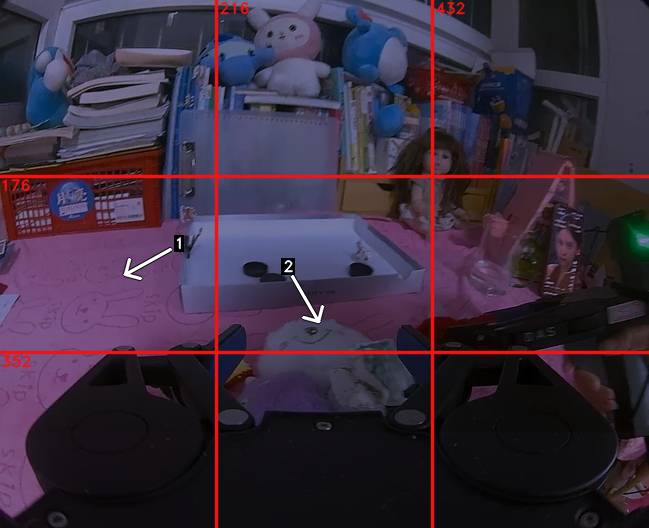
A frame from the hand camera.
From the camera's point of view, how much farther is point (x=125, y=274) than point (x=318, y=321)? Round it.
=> 4 in.
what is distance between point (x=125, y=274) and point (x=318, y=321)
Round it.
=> 11 in.
